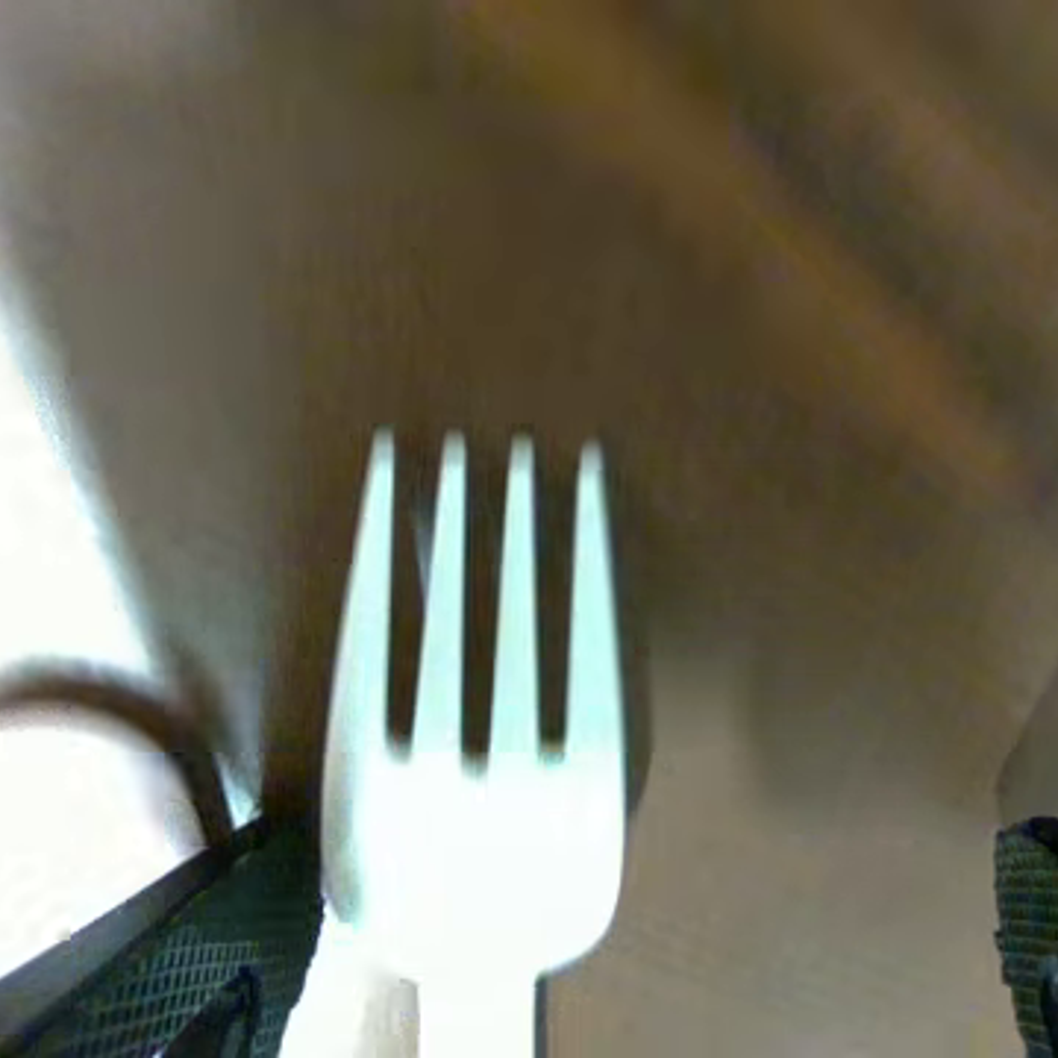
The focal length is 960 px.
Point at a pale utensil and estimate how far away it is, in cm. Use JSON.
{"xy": [468, 841], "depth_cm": 8.8}
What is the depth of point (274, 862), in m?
0.087
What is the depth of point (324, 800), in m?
0.089
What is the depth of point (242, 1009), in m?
0.082
